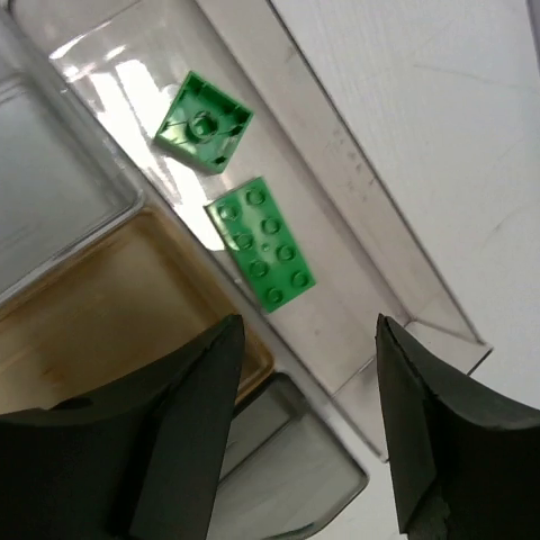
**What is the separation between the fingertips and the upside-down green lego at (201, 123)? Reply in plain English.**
approx 10.6 cm

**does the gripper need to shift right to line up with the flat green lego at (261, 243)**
no

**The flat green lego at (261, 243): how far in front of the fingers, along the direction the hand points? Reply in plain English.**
7.0 cm from the fingertips.

